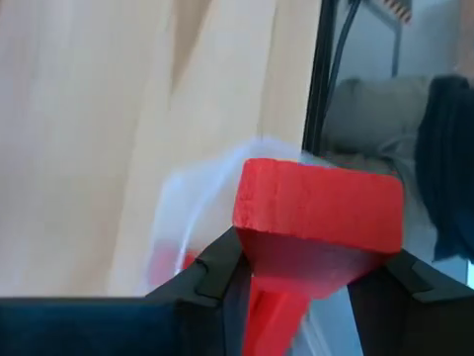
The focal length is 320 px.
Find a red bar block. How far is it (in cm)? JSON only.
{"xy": [317, 214], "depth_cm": 5.8}
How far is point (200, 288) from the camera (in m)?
0.062
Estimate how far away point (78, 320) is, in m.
0.034
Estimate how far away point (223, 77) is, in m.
0.231
